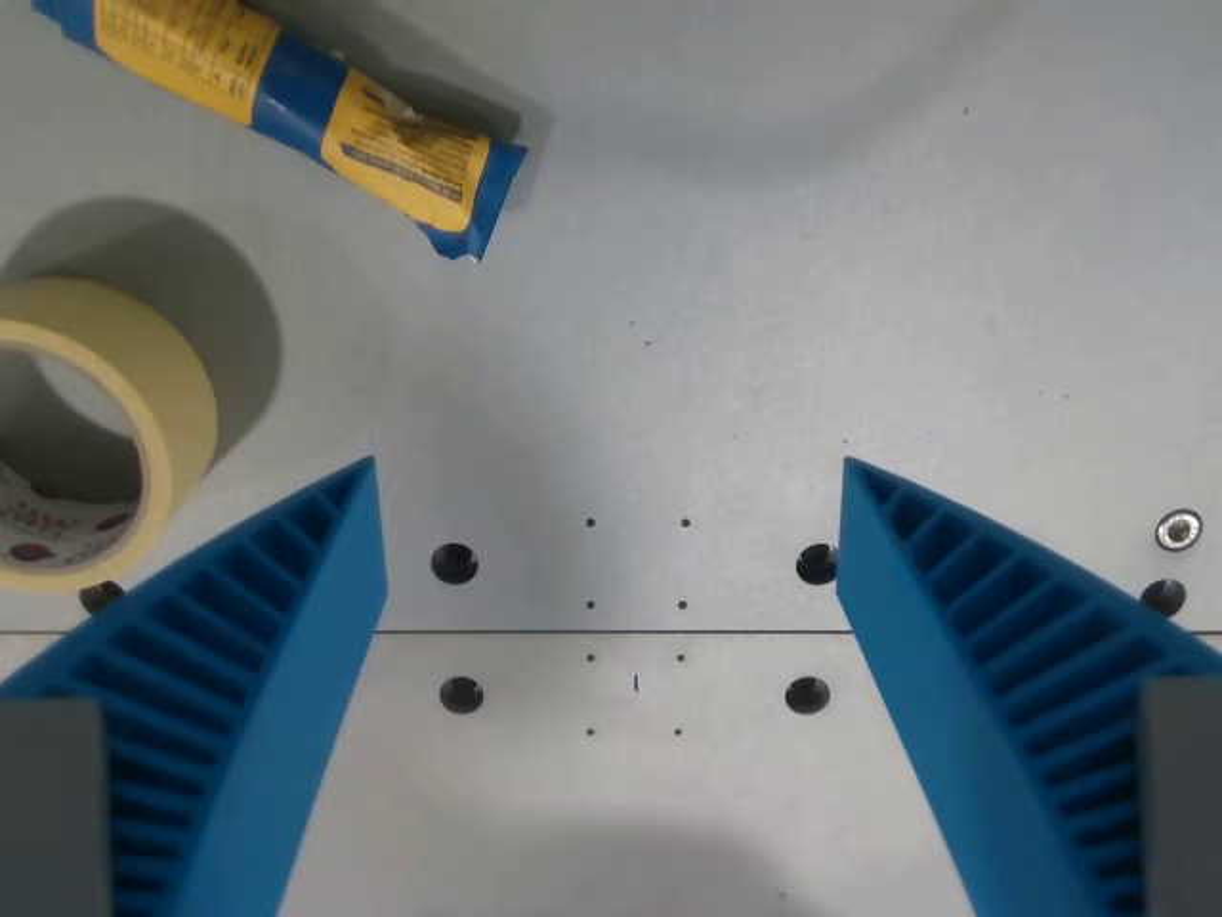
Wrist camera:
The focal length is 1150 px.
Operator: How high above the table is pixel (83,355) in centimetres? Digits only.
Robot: 5.0
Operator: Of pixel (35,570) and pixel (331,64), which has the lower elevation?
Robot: pixel (331,64)
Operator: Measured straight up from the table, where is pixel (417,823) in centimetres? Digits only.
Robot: 0.0
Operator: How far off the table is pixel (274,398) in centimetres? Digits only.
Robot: 0.0
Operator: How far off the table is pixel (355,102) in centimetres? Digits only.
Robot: 2.9
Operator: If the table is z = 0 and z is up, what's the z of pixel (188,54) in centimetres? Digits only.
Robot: 3.3
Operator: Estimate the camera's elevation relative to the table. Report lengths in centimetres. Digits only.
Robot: 38.7
